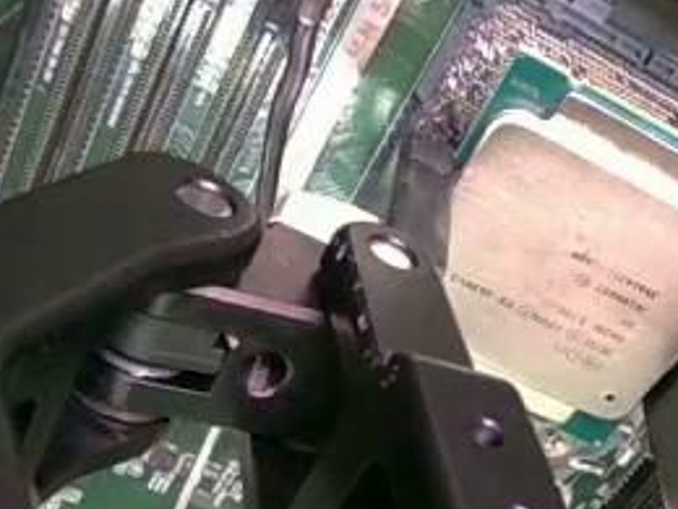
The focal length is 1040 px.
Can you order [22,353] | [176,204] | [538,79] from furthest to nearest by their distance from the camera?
[538,79]
[176,204]
[22,353]

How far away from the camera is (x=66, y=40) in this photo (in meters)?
0.15

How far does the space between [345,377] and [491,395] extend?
18 millimetres

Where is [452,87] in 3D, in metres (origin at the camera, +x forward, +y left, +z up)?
(0.147, -0.016, 0.024)

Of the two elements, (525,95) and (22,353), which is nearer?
(22,353)

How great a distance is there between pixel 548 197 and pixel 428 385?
5.8 centimetres

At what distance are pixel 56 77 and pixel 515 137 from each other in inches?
2.57

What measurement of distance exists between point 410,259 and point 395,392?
0.097 ft

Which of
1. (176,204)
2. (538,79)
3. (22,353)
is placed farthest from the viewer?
(538,79)

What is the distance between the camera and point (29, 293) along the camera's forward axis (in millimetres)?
88

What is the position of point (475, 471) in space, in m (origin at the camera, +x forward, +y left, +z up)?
(0.081, -0.011, -0.017)

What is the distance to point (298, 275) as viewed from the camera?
0.12m

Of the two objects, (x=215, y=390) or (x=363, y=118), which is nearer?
(x=215, y=390)

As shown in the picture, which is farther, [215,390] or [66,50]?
[66,50]

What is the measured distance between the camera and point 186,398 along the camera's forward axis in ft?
0.35

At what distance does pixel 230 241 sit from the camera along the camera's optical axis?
0.356 ft

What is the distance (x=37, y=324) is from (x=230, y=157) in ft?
0.25

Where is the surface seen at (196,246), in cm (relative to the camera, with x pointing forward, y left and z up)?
(10.5, 1.4, 0.1)

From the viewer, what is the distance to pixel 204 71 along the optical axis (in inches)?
5.98

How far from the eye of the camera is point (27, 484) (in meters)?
0.07

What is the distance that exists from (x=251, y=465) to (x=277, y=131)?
0.189ft

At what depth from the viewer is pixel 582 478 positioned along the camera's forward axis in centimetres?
18.4

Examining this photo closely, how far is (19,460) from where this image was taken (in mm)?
73
